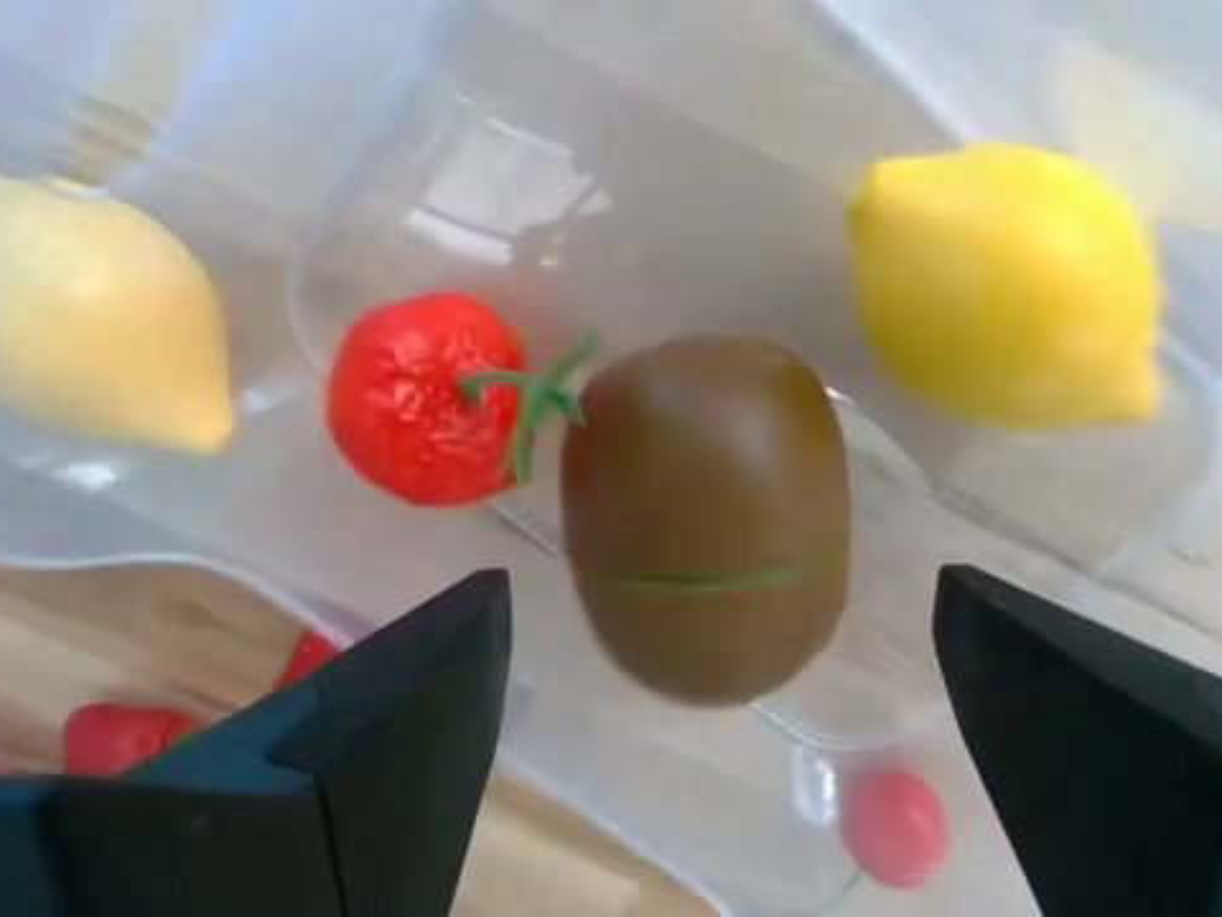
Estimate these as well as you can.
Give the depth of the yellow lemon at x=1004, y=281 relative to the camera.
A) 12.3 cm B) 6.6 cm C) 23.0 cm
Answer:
A
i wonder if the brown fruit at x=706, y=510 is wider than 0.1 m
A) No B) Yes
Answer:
A
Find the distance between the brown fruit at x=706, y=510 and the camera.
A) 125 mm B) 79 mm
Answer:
A
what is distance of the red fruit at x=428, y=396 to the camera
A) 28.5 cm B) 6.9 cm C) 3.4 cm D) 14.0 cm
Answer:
D
